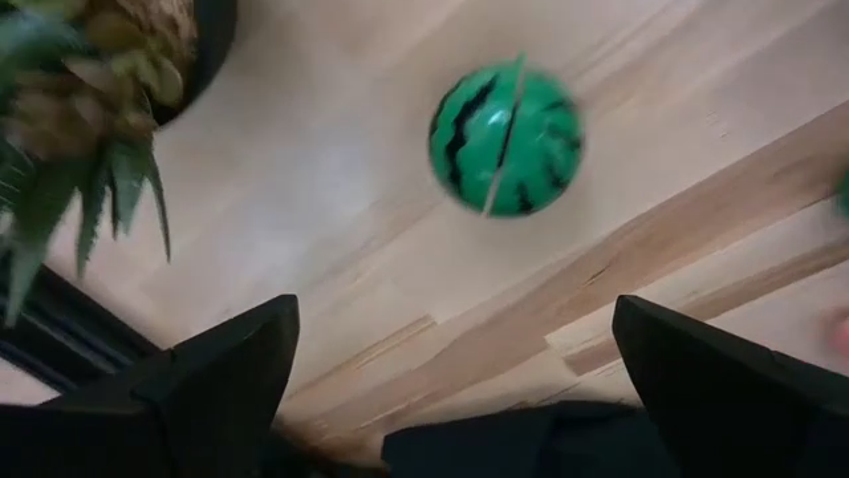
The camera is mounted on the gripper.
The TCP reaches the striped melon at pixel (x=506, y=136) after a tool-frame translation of 18 mm right, 39 mm up and 60 mm forward.
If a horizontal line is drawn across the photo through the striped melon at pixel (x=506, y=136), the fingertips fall below it.
